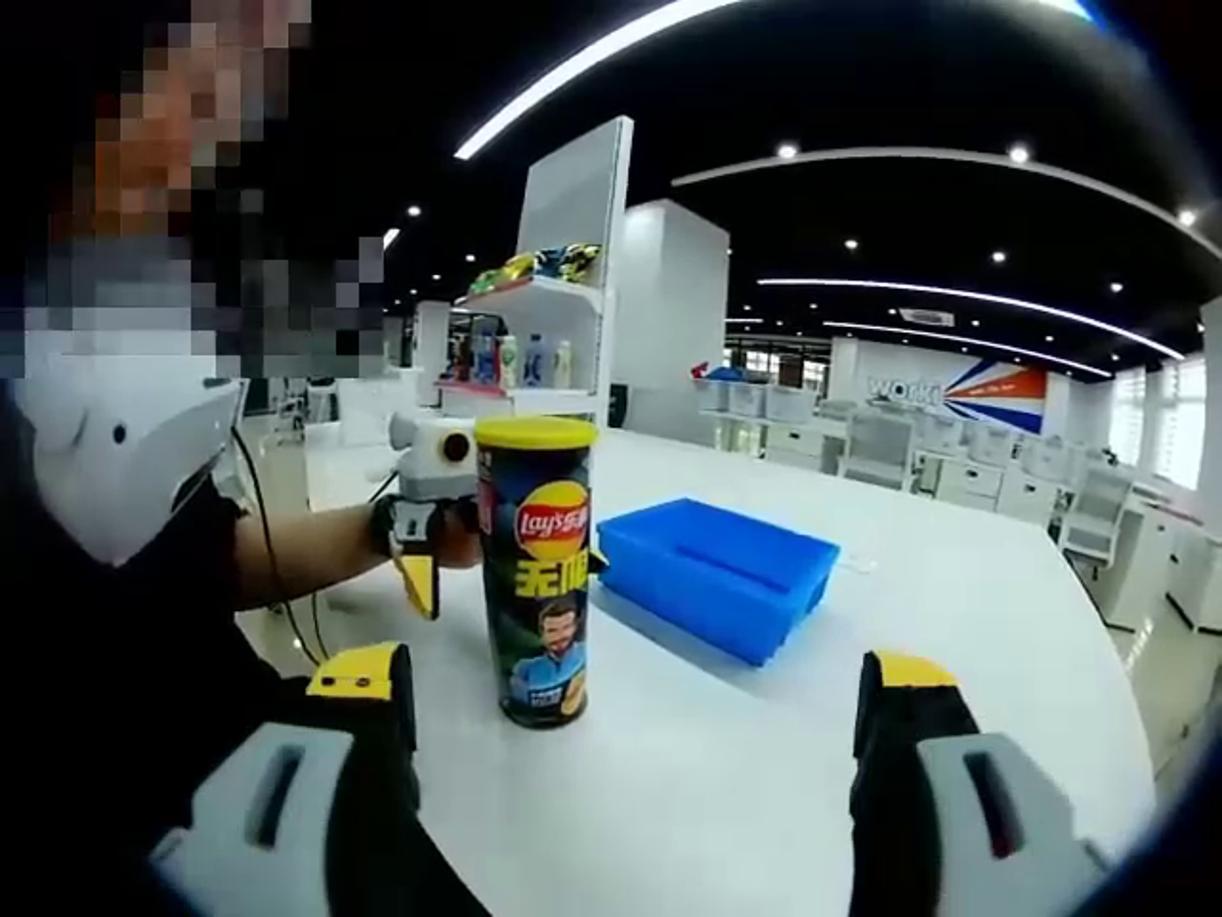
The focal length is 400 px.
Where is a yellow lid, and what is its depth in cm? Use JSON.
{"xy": [537, 434], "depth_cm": 18.7}
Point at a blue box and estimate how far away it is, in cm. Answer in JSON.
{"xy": [659, 553], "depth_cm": 37.5}
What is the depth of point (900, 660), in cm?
8.1
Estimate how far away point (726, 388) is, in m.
2.880
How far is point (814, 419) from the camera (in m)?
2.674
